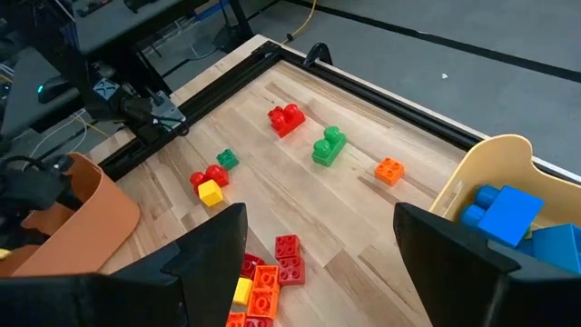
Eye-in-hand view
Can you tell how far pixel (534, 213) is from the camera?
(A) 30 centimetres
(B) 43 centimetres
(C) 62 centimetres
A
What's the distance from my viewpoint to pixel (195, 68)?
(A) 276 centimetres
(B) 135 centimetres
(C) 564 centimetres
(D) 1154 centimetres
A
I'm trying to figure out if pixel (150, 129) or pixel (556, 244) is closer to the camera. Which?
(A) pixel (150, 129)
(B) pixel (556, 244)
B
